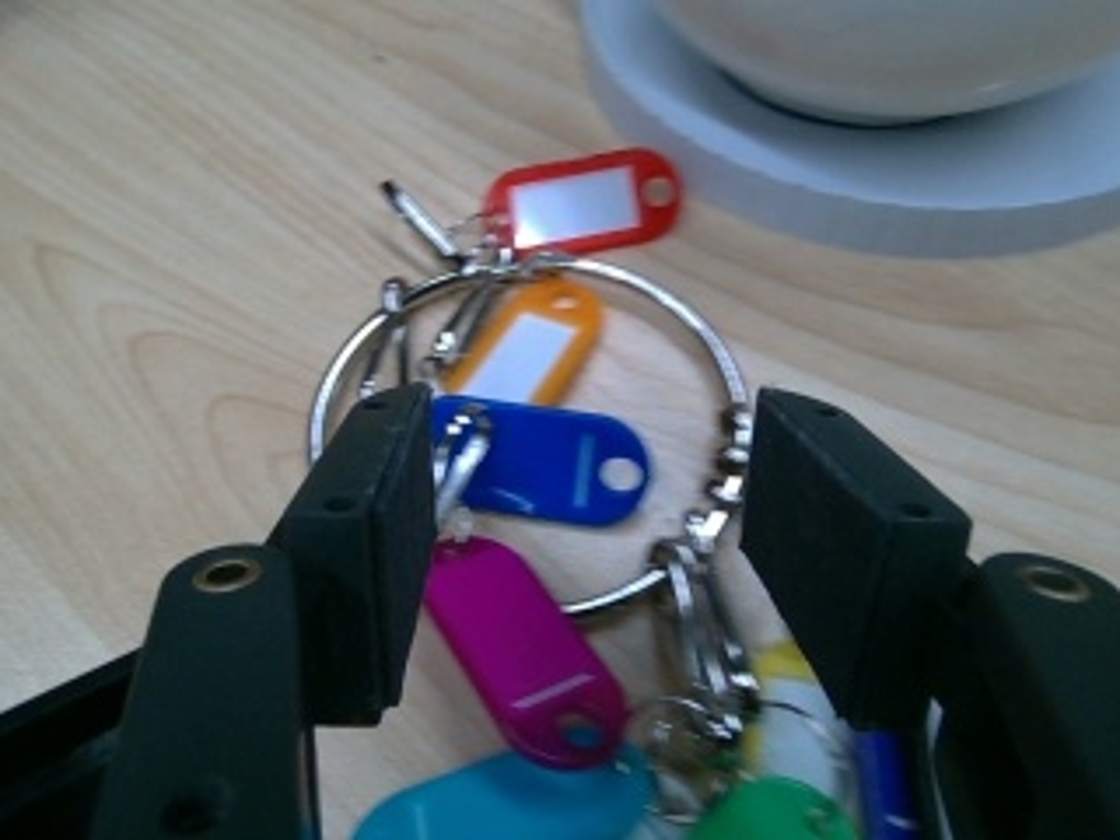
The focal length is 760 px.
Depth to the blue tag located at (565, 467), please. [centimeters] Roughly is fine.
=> 14
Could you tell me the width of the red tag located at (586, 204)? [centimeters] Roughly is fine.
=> 2
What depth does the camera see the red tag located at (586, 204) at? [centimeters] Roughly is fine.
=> 18
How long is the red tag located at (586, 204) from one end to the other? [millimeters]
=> 46
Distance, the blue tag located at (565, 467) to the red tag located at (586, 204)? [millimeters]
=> 69
